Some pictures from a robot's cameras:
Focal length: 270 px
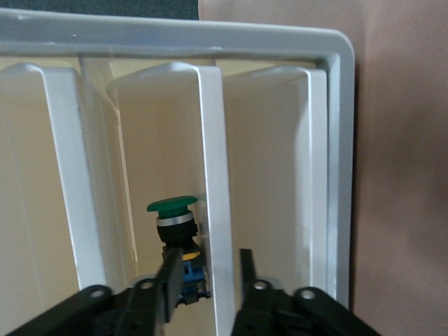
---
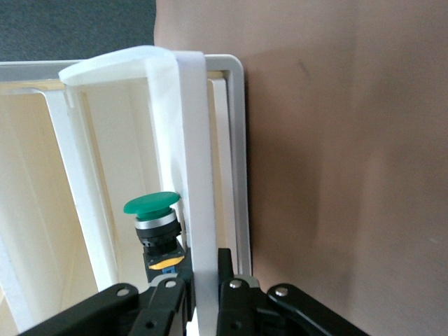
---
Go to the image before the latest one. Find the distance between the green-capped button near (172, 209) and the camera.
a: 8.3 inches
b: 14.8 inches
a

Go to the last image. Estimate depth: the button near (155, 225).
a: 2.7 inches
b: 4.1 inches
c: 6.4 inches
c

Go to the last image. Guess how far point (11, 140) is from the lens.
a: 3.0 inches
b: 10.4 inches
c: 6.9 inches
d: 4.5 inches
b

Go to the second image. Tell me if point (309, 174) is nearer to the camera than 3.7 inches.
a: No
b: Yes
a

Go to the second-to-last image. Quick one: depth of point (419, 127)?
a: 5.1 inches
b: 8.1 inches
a

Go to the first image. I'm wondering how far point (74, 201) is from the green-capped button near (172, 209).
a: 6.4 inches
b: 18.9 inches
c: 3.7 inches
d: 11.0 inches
c

